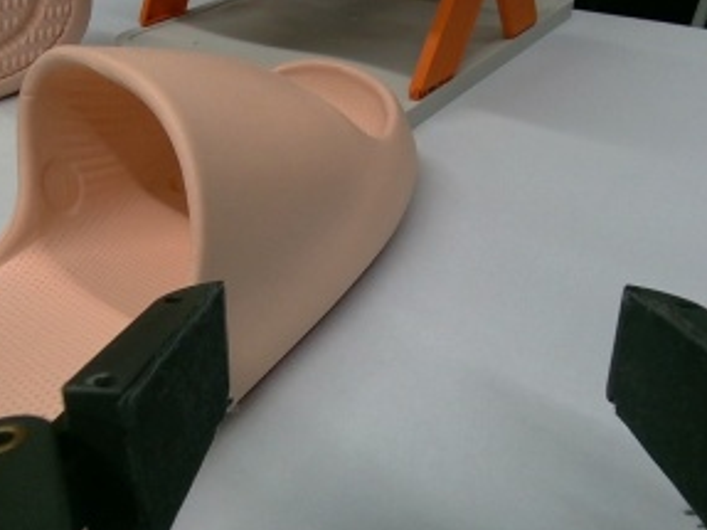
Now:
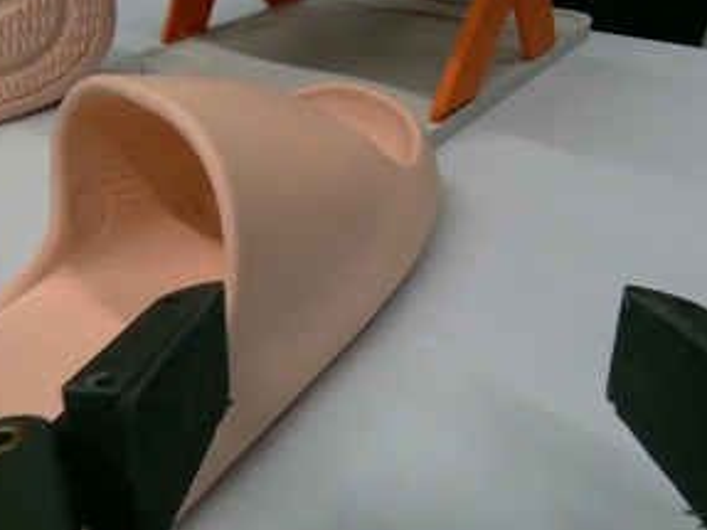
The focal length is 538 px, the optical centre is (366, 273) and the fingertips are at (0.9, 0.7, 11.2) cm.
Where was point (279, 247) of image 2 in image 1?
[247, 221]
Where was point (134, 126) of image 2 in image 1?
[102, 101]
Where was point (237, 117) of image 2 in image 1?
[208, 91]
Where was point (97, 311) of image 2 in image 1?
[67, 287]
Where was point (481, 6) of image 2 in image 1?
out of view
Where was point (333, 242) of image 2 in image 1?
[304, 217]
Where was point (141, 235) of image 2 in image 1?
[114, 212]
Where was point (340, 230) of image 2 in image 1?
[311, 204]
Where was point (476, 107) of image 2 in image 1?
[456, 85]
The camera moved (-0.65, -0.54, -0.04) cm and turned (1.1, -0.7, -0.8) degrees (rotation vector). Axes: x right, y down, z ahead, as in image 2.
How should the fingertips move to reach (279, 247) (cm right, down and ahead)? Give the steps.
Same point in image 1: (247, 221)
Lens distortion: small
Without the rotation = (247, 221) rotated by (-1.1, 0.7, 0.8) degrees = (255, 230)
Shift in x = 255 - 279 = -24 px
Pixels from centre = 255 - 366 = -111 px
Depth = (focal length × move right - pixels from centre × move ahead) / shift = (538 × (-0.65) - (-111) × (-0.04)) / (-24) = (-349.7 - 4.44) / (-24) = -354.14 / (-24) = 14.8 cm
Right of the camera = (x - centre x) × depth / focal length = (279 - 366) × 14.8 / 538 = -2.4 cm
Down from the camera = (y - centre y) × depth / focal length = (247 - 273) × 14.8 / 538 = -0.7 cm
From the fingertips = (right, down, depth) - fingertips = (-2.4, -0.7, 14.8) - (0.9, 0.7, 11.2) = (-3.3, -1.4, 3.6) cm
Between the fingers? no
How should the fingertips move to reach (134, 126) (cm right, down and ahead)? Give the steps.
Same point in image 1: (102, 101)
Lens distortion: small
Without the rotation = (102, 101) rotated by (-1.1, 0.7, 0.8) degrees = (114, 110)
Shift in x = 114 - 134 = -20 px
Pixels from centre = 114 - 366 = -252 px
Depth = (focal length × move right - pixels from centre × move ahead) / shift = (538 × (-0.65) - (-252) × (-0.04)) / (-20) = (-349.7 - 10.08) / (-20) = -359.78 / (-20) = 18.0 cm
Right of the camera = (x - centre x) × depth / focal length = (134 - 366) × 18.0 / 538 = -7.8 cm
Down from the camera = (y - centre y) × depth / focal length = (126 - 273) × 18.0 / 538 = -4.9 cm
From the fingertips = (right, down, depth) - fingertips = (-7.8, -4.9, 18.0) - (0.9, 0.7, 11.2) = (-8.7, -5.6, 6.8) cm
Between the fingers? no
